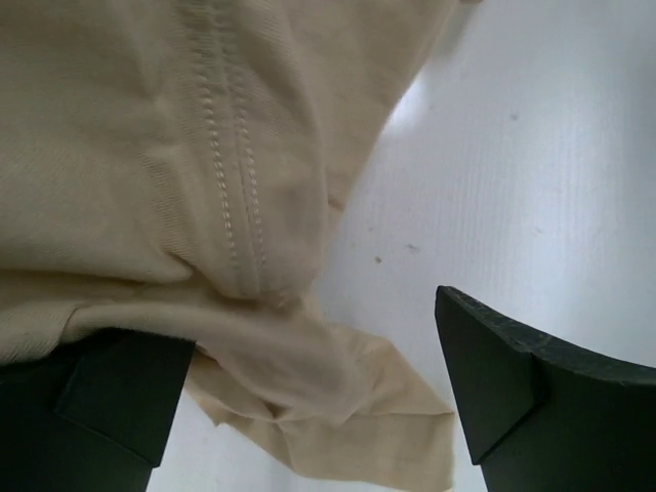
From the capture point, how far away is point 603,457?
6.2 cm

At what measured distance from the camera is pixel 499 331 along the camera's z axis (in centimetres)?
9.6

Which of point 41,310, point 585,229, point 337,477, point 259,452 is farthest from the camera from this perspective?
point 259,452

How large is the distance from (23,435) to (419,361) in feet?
0.855

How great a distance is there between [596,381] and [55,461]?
95 mm

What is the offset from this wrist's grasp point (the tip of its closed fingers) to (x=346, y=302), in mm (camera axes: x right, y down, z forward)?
(18, 23, 162)

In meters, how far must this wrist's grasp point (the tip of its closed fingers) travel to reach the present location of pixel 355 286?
0.164

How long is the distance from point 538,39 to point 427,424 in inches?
11.47

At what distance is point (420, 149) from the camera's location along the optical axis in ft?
1.006

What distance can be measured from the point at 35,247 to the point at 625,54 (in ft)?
1.167

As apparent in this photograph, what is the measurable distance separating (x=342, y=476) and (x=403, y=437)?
0.184 ft

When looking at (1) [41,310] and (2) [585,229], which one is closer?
(1) [41,310]

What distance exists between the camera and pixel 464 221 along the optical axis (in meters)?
0.294

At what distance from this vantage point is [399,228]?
0.306 m

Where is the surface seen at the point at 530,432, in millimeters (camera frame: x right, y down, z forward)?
(40, 37, 80)

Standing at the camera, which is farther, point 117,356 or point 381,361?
point 381,361

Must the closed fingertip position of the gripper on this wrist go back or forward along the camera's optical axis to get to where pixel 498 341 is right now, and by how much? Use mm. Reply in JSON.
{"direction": "back", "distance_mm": 56}

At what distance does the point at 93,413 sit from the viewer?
0.279 ft

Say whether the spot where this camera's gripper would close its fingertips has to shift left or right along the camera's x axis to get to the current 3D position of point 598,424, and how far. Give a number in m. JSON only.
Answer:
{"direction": "right", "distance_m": 0.046}

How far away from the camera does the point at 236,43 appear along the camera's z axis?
0.311ft

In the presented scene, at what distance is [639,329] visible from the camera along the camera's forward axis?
260mm

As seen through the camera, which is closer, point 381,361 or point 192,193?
point 192,193

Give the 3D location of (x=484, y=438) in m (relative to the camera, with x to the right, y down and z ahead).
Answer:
(0.040, 0.049, 0.105)

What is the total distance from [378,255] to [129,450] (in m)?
0.231

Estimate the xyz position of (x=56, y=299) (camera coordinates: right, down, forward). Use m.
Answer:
(-0.060, 0.010, 0.086)

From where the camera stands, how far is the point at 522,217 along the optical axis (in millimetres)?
284

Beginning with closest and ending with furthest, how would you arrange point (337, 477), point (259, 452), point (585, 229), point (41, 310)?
point (41, 310)
point (585, 229)
point (337, 477)
point (259, 452)
